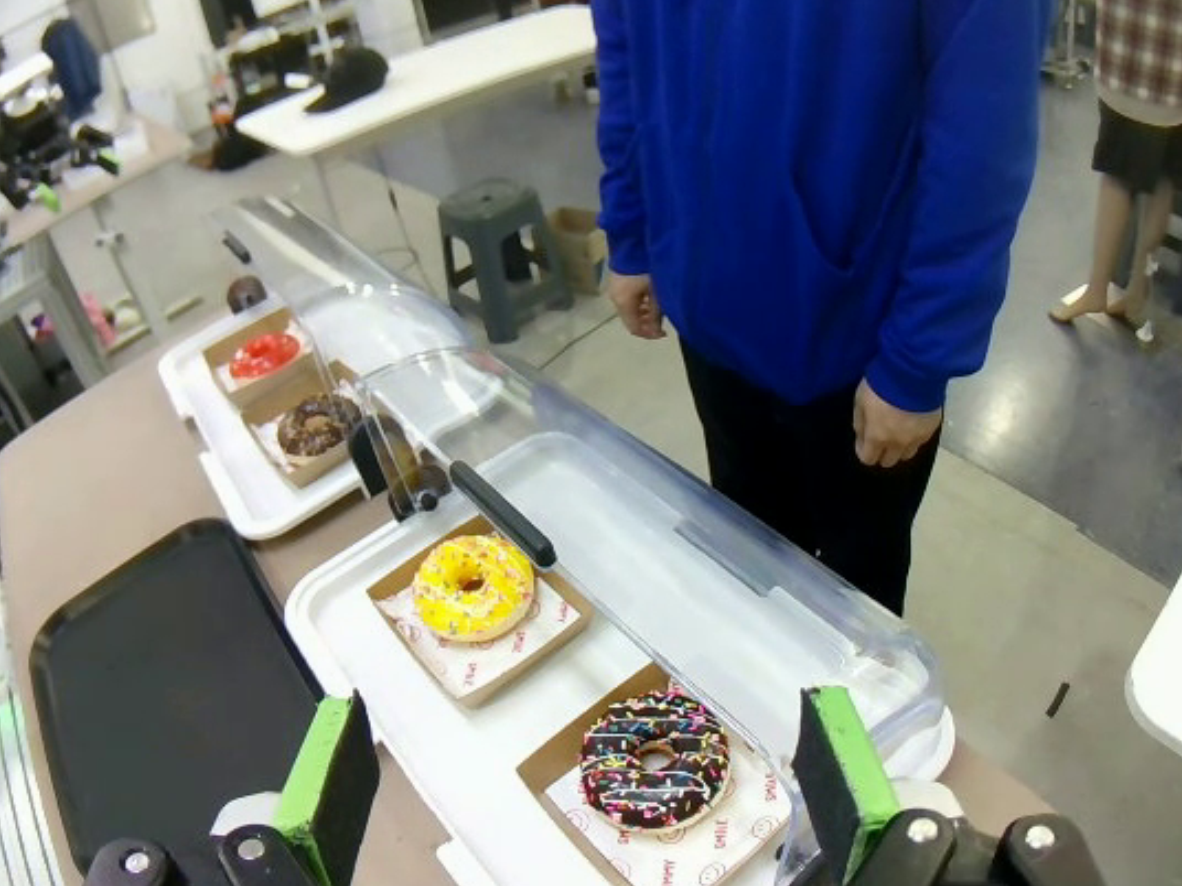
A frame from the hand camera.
Seen from the wrist camera, is moving the dark sprinkled donut near [662, 721] toward the large black plastic tray near [177, 695] a move to the right or to the left?

left

one word, left or right: which side of the yellow donut near [475, 585] is the dark sprinkled donut near [662, 721] on in the picture?

right

The direction from the dark sprinkled donut near [662, 721] to the yellow donut near [475, 585] in the image: down or up?

up

